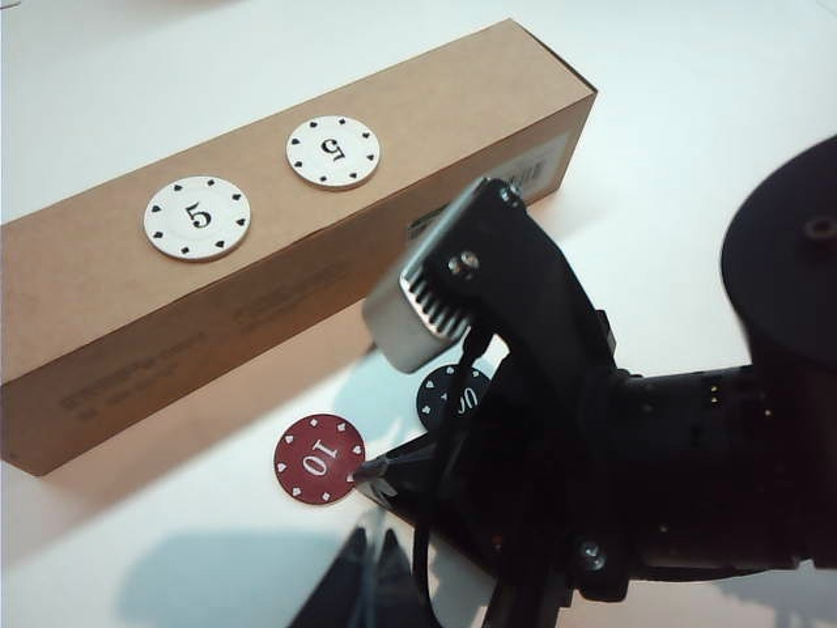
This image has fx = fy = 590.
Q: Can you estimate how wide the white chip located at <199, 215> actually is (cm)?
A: About 3.8 cm.
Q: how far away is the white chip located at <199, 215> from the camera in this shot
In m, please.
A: Looks like 0.227 m.
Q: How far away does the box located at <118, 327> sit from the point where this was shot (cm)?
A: I'd say 20.5 cm.
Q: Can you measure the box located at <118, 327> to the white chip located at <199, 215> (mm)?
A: My estimate is 51 mm.
